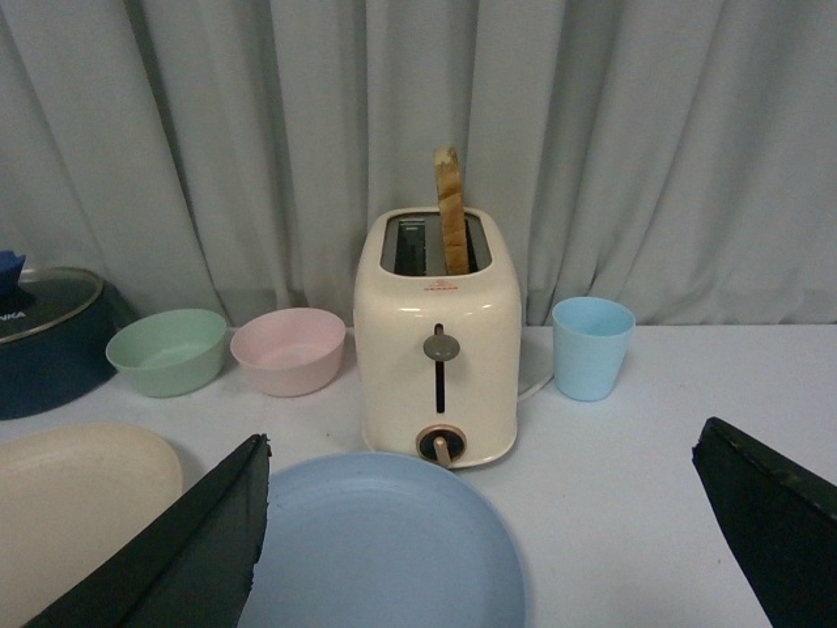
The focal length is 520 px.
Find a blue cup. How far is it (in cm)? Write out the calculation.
Pixel: (580, 366)
Opposite edges: (593, 297), (593, 401)
Size in pixels = 401 - 297 = 104 px
True size ~ 10.2 cm
Distance = focal length * true size / size in pixels = 520 * 10.2 / 104 = 51.0 cm
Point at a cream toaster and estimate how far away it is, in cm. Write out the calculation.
Pixel: (437, 334)
Opposite edges: (356, 334), (520, 339)
Size in pixels = sqrt((520 - 356)**2 + (339 - 334)**2) = 164 px
True size ~ 12.0 cm
Distance = focal length * true size / size in pixels = 520 * 12.0 / 164 = 38.0 cm
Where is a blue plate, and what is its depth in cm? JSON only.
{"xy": [379, 539], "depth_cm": 37.4}
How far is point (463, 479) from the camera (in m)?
0.427
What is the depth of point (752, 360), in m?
0.564
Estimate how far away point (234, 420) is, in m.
0.498
